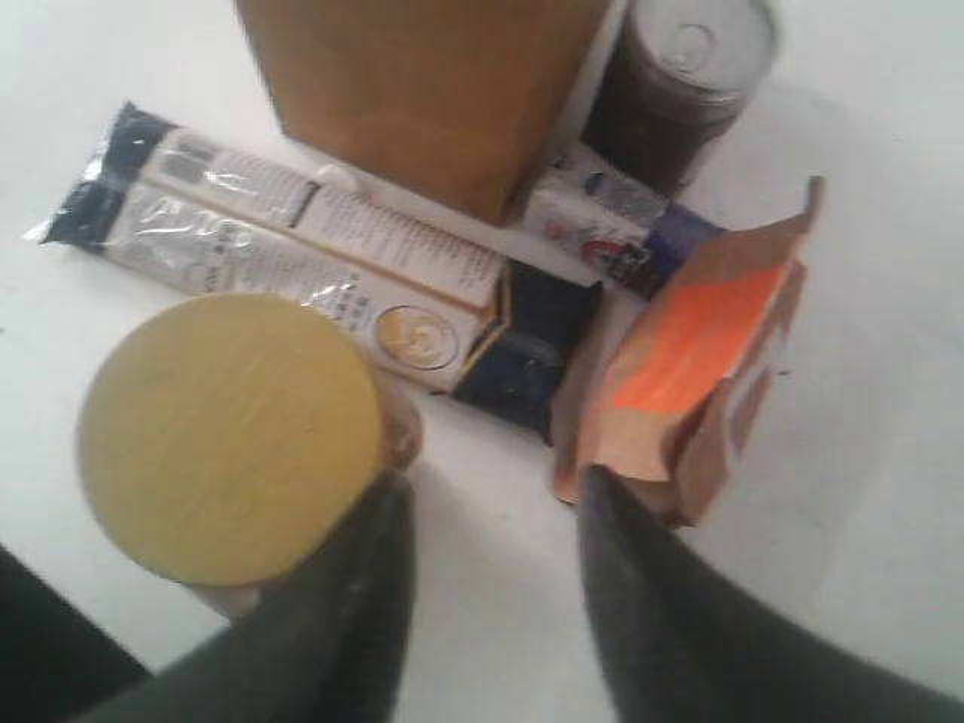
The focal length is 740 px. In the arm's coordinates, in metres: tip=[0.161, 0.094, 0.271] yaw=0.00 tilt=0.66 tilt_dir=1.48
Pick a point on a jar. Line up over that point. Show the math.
Jar: pixel (226, 428)
Going straight down, the gripper lands at: (432, 552)
Error right in the image ≈ -0.070 m
Error up in the image ≈ 0.035 m
Image right, in the arm's axes = (cos(yaw), sin(yaw)) = (cos(0.00), sin(0.00)) = (1.000, 0.000)
Image up, in the arm's axes = (-sin(yaw), cos(yaw)) = (0.000, 1.000)
Move = error right × image right + error up × image up = -0.070 × (1.000, 0.000) + 0.035 × (0.000, 1.000) = (-0.070, 0.035) m
New position = tip + move = (0.161, 0.094) + (-0.070, 0.035) = (0.091, 0.129) m
Distance to move = √((-0.070)² + 0.035²) = 0.078 m
Lined up before moving (within 0.02 m)? 0.078 ≥ 0.02, so no
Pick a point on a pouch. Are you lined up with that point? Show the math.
Pouch: pixel (702, 354)
Going straight down, the gripper lands at: (432, 552)
Error right in the image ≈ 0.087 m
Error up in the image ≈ 0.066 m
Image right, in the arm's axes = (cos(yaw), sin(yaw)) = (cos(0.00), sin(0.00)) = (1.000, 0.000)
Image up, in the arm's axes = (-sin(yaw), cos(yaw)) = (0.000, 1.000)
Move = error right × image right + error up × image up = 0.087 × (1.000, 0.000) + 0.066 × (0.000, 1.000) = (0.087, 0.066) m
New position = tip + move = (0.161, 0.094) + (0.087, 0.066) = (0.248, 0.160) m
Distance to move = √(0.087² + 0.066²) = 0.109 m
Lined up (within 0.02 m)? 0.109 ≥ 0.02, so no
